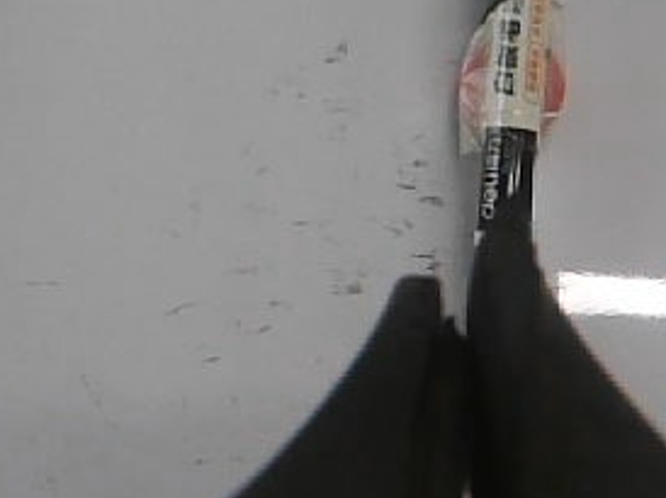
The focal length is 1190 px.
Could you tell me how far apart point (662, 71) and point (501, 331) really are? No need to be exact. 24 cm.
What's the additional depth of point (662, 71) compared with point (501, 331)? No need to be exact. 22 cm.
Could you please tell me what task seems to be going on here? Wiping or marking a whiteboard
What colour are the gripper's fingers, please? Black
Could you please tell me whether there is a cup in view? No
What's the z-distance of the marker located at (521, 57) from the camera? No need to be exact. 31 cm.
